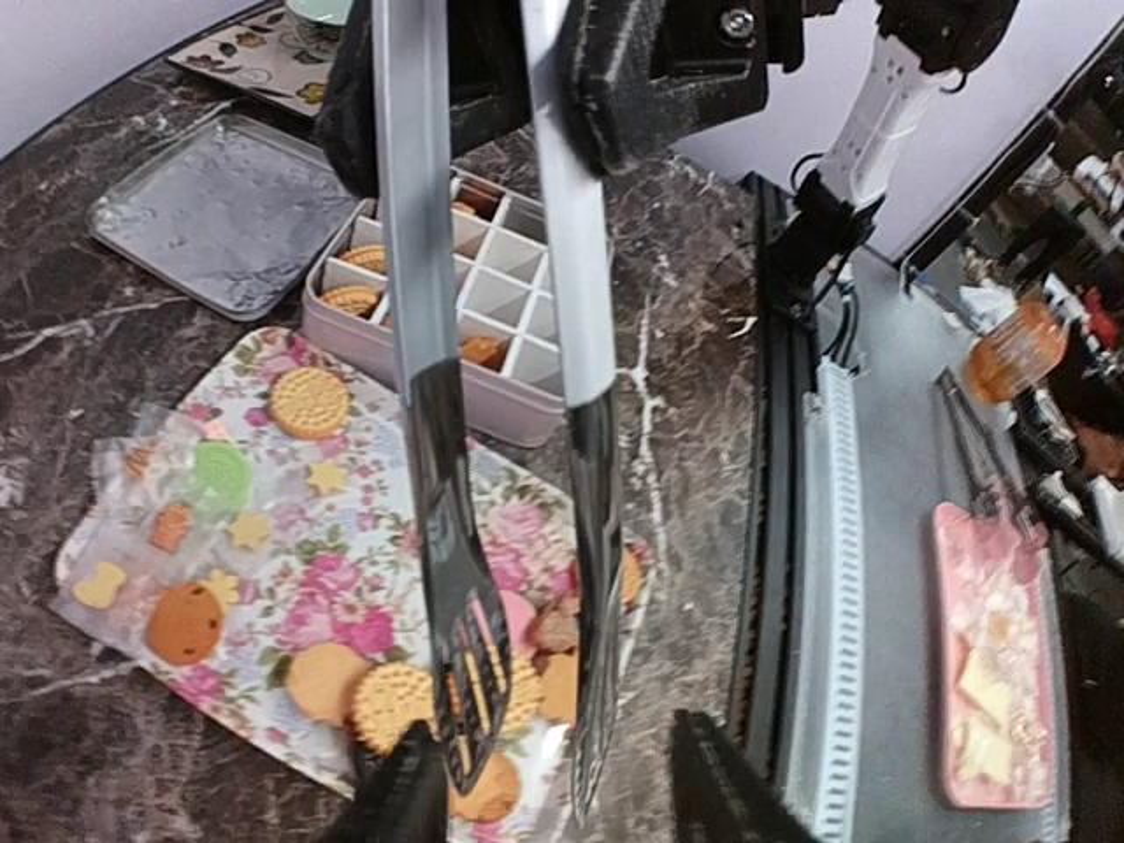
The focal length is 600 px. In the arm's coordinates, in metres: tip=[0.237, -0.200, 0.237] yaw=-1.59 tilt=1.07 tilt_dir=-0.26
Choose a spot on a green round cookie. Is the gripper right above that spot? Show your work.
Green round cookie: pixel (223, 469)
Spot straight below the gripper: (386, 765)
Gap right in the picture ≈ -0.110 m
Gap up in the picture ≈ 0.142 m
Picture right, in the arm's axes = (cos(yaw), sin(yaw)) = (cos(-1.59), sin(-1.59)) = (-0.019, -1.000)
Picture up, in the arm's axes = (-sin(yaw), cos(yaw)) = (1.000, -0.019)
Move = gap right · picture right + gap up · picture up = -0.110 · (-0.019, -1.000) + 0.142 · (1.000, -0.019) = (0.144, 0.107) m
Target = tip + move = (0.237, -0.200) + (0.144, 0.107) = (0.381, -0.093) m
Distance to move = √(0.144² + 0.107²) = 0.179 m
Lined up (within 0.02 m)? 0.179 ≥ 0.02, so no
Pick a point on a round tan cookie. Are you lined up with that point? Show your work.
Round tan cookie: pixel (309, 399)
Spot straight below the gripper: (386, 765)
Gap right in the picture ≈ -0.071 m
Gap up in the picture ≈ 0.198 m
Picture right, in the arm's axes = (cos(yaw), sin(yaw)) = (cos(-1.59), sin(-1.59)) = (-0.019, -1.000)
Picture up, in the arm's axes = (-sin(yaw), cos(yaw)) = (1.000, -0.019)
Move = gap right · picture right + gap up · picture up = -0.071 · (-0.019, -1.000) + 0.198 · (1.000, -0.019) = (0.199, 0.067) m
Target = tip + move = (0.237, -0.200) + (0.199, 0.067) = (0.436, -0.133) m
Distance to move = √(0.199² + 0.067²) = 0.210 m
Lined up (within 0.02 m)? 0.210 ≥ 0.02, so no
